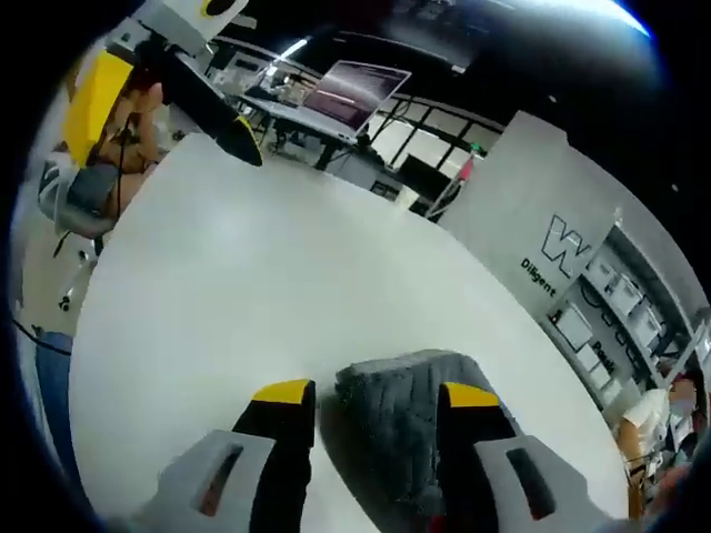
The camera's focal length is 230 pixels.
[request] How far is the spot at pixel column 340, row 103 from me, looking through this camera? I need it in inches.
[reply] 20.9 inches
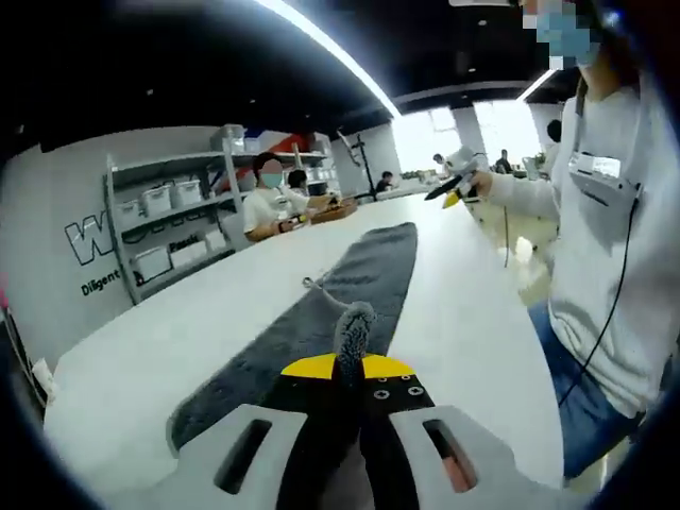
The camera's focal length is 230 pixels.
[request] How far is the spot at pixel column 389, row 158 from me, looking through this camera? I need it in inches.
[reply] 237.2 inches
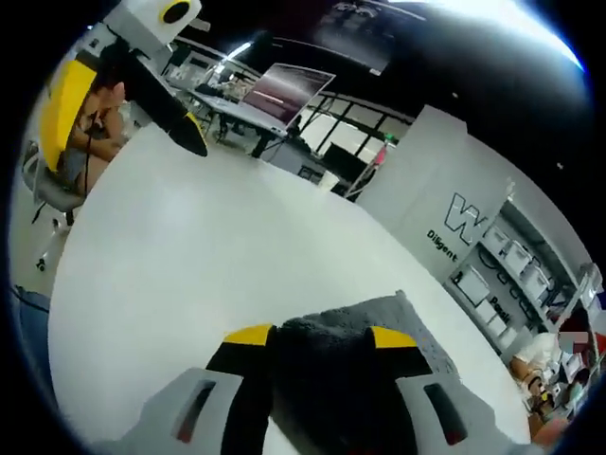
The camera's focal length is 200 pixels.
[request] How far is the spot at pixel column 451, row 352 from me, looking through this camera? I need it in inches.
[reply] 12.7 inches
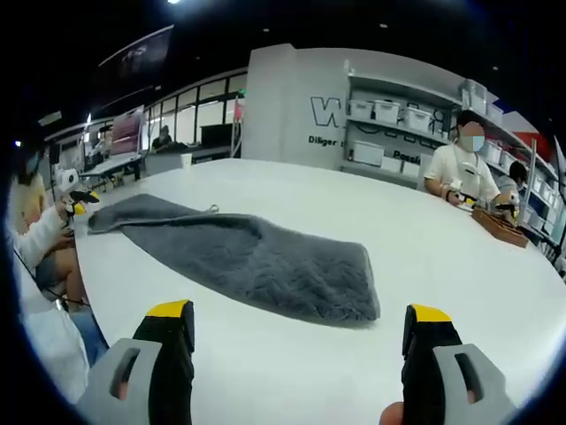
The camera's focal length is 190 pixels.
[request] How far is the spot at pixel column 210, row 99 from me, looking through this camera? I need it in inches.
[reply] 139.6 inches
